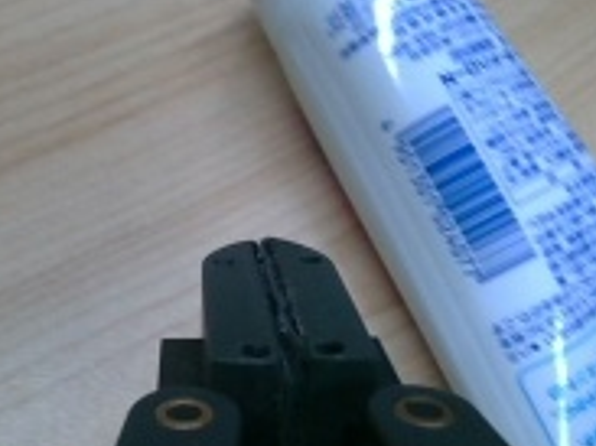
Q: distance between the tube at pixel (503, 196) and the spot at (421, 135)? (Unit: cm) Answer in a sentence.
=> The spot at (421, 135) lies at a distance from the tube at pixel (503, 196) of about 1.9 centimetres.
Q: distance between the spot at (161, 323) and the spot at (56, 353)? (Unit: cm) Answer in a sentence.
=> The spot at (56, 353) lies at a distance from the spot at (161, 323) of about 2.2 centimetres.
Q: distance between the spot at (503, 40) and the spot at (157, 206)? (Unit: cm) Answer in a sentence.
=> The spot at (157, 206) lies at a distance from the spot at (503, 40) of about 7.8 centimetres.
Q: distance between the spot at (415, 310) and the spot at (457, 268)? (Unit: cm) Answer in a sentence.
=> The spot at (457, 268) lies at a distance from the spot at (415, 310) of about 1.4 centimetres.
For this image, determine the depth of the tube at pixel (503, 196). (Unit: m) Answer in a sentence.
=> The tube at pixel (503, 196) sits 0.138 metres from the camera.
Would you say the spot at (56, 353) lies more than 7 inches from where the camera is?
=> No
